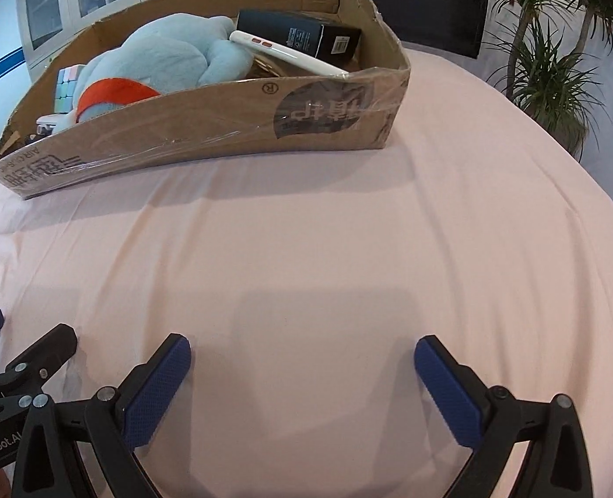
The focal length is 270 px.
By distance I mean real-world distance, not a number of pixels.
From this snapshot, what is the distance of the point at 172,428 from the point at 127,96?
21.4cm

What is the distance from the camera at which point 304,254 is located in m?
0.16

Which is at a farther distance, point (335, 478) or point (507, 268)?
point (507, 268)

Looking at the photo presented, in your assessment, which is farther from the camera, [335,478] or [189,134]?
[189,134]

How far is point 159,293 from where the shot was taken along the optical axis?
13.7 centimetres

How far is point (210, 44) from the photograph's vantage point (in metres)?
0.18

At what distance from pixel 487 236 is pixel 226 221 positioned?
0.19 metres

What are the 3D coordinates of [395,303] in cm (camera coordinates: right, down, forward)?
(4.8, 2.9, 13.8)

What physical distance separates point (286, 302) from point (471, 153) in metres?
0.26

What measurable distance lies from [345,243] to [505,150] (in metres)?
0.28

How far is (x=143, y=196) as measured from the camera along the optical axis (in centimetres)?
18.7

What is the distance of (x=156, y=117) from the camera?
0.471 feet

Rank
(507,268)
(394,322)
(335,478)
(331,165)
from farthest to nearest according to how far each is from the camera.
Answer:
(331,165) > (507,268) > (394,322) > (335,478)

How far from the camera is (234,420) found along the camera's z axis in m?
0.10

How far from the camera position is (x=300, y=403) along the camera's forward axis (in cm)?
10.7

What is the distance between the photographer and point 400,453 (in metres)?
0.09

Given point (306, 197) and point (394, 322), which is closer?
point (394, 322)

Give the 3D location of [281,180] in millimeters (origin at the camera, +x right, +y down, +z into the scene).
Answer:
(-18, -51, 195)

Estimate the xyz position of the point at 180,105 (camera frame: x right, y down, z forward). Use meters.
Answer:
(-0.079, -0.092, 0.139)

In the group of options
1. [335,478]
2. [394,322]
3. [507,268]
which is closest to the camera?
[335,478]

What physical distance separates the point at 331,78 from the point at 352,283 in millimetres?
123

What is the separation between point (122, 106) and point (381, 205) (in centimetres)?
20.6

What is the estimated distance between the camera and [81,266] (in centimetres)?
14.5
